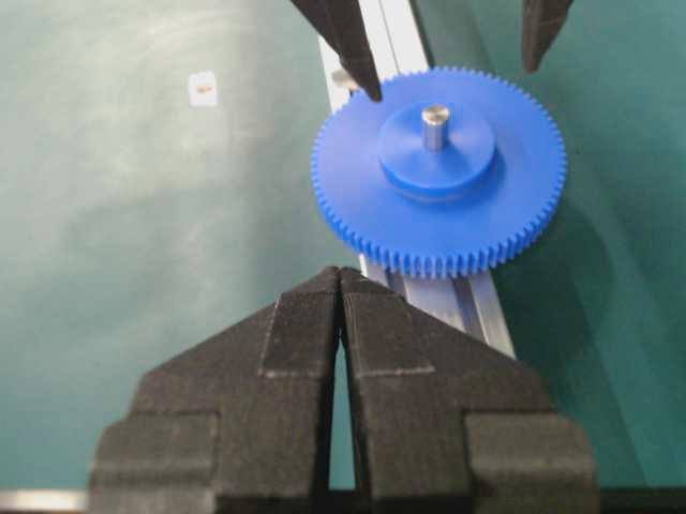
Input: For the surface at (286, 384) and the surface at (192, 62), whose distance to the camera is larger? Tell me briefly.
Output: The surface at (192, 62), by depth.
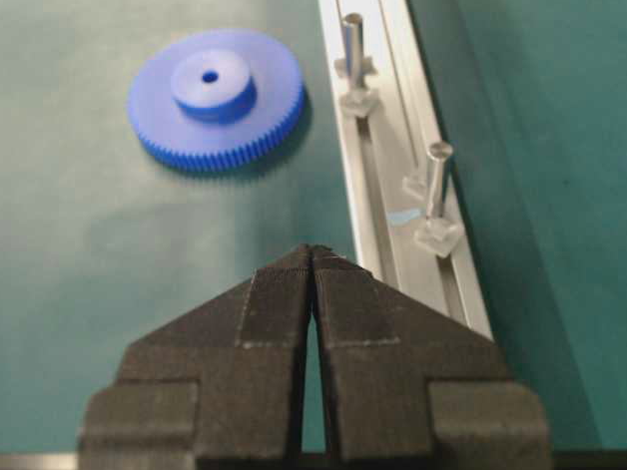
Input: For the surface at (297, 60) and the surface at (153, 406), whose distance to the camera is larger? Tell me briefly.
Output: The surface at (297, 60), by depth.
